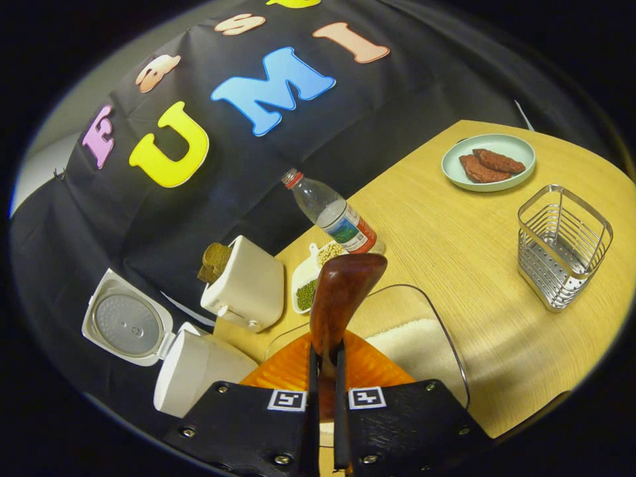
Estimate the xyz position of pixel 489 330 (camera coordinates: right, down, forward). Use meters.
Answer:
(0.197, 0.120, 0.163)

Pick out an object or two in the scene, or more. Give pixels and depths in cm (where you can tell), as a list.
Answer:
- brown wooden spoon (340, 295): 9.0 cm
- cooker (191, 365): 22.6 cm
- wooden table (470, 265): 24.3 cm
- plastic bottle (333, 216): 31.7 cm
- wire chopstick holder (562, 246)

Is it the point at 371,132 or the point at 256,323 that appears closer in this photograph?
the point at 256,323

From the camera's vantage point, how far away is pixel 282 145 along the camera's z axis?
653 millimetres

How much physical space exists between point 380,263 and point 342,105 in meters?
0.71

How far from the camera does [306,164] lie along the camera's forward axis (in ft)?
2.27

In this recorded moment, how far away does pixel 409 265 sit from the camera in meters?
0.33

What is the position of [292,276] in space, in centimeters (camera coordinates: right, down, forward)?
(-6.7, 11.2, 54.5)

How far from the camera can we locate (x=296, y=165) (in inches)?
27.34

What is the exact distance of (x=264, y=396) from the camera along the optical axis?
0.06 metres

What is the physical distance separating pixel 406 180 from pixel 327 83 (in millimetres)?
466

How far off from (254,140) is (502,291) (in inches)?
30.76

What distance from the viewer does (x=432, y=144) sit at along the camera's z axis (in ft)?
1.79

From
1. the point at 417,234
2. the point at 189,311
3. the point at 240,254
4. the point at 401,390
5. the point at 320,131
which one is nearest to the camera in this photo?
the point at 401,390

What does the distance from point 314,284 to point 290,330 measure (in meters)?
0.12

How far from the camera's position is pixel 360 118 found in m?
0.61

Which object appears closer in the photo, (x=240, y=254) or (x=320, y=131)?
(x=240, y=254)

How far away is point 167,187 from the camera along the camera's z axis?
0.66 metres
